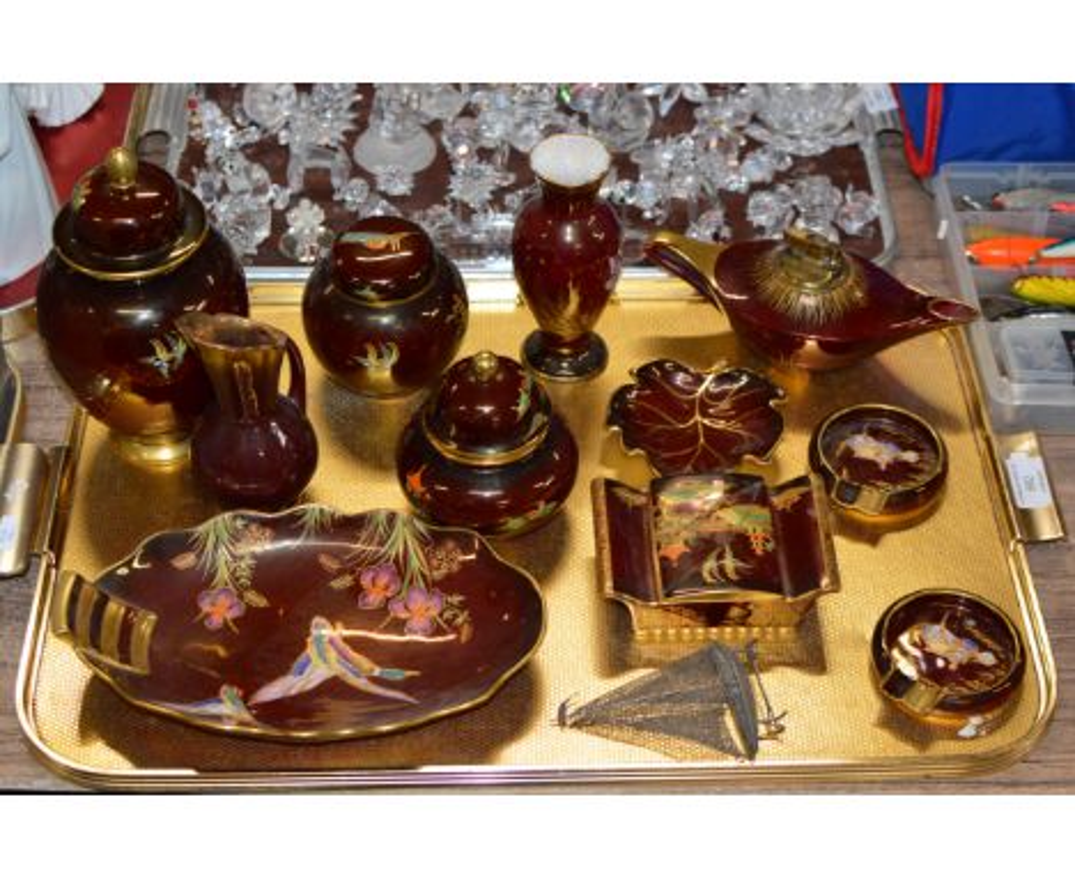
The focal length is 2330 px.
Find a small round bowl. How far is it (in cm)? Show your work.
Pixel: (947, 656)
Edges: (874, 642), (1023, 669)
Apparent span = sqrt((1023 - 874)^2 + (669 - 642)^2) = 151 px
Real span ≈ 9.3 cm
Depth = focal length * real span / apparent span = 2330 * 9.3 / 151 = 143.5 cm
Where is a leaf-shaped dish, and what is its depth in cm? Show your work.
Pixel: (306, 621)
Edges: (53, 626), (540, 621)
Apparent span = sqrt((540 - 53)^2 + (626 - 621)^2) = 487 px
Real span ≈ 29.9 cm
Depth = focal length * real span / apparent span = 2330 * 29.9 / 487 = 143.1 cm
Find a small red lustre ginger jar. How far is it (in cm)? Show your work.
Pixel: (488, 451)
Edges: (465, 359), (508, 534)
Apparent span = sqrt((508 - 465)^2 + (534 - 359)^2) = 180 px
Real span ≈ 11.1 cm
Depth = focal length * real span / apparent span = 2330 * 11.1 / 180 = 143.7 cm
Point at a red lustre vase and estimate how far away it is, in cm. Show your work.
Pixel: (134, 302)
Edges: (127, 150), (143, 463)
Apparent span = sqrt((143 - 127)^2 + (463 - 150)^2) = 313 px
Real span ≈ 19.1 cm
Depth = focal length * real span / apparent span = 2330 * 19.1 / 313 = 142.2 cm
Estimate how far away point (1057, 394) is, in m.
1.567
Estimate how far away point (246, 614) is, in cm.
143.9
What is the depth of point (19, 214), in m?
1.656
